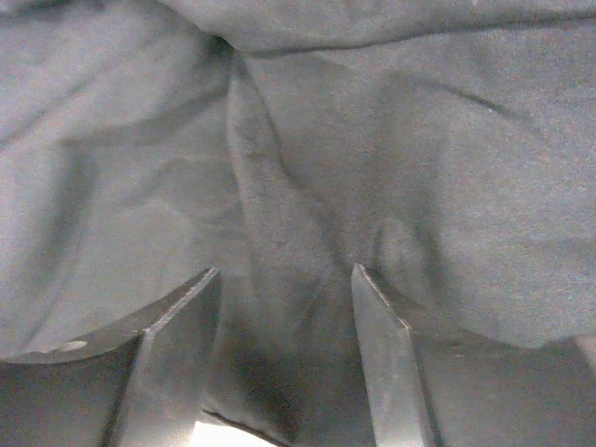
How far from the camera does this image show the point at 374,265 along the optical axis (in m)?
0.14

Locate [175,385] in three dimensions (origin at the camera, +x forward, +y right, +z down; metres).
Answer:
(0.092, -0.031, 0.040)

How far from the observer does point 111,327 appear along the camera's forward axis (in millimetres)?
87

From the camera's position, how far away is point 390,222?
5.47 inches

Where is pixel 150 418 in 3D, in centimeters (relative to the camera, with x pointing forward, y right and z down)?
(7.7, -3.2, 4.1)

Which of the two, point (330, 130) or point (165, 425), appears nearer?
point (165, 425)

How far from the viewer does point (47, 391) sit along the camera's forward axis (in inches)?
1.93

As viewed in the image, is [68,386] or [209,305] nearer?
[68,386]

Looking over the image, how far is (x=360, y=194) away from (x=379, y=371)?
6.7 centimetres

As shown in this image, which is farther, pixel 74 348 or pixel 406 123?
pixel 406 123

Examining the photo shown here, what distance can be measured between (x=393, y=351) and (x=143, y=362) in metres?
0.05

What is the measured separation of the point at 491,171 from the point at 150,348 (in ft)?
0.39

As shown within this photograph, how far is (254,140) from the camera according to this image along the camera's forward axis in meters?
0.15

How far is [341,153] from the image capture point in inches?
5.61

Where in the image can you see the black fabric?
[307,168]

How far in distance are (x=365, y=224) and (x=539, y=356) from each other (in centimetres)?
10.5

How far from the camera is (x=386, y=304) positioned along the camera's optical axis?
98 mm

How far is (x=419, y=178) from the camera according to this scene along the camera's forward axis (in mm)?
134
